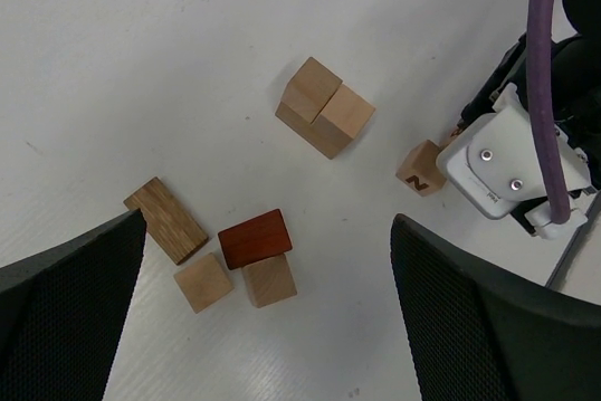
fingertip-to-tan cube @ <419, 172> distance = 220 mm
jaw tips to the reddish-brown block @ <257, 239> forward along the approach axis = 76 mm
required lateral move for the reddish-brown block @ <257, 239> = Left
